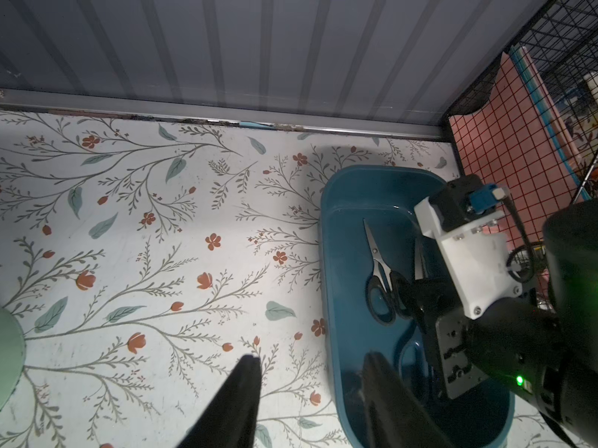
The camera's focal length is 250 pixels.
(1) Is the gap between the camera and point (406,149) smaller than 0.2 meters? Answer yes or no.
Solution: No.
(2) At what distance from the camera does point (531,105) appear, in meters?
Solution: About 0.272 meters.
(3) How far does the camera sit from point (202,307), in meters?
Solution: About 0.252 meters.
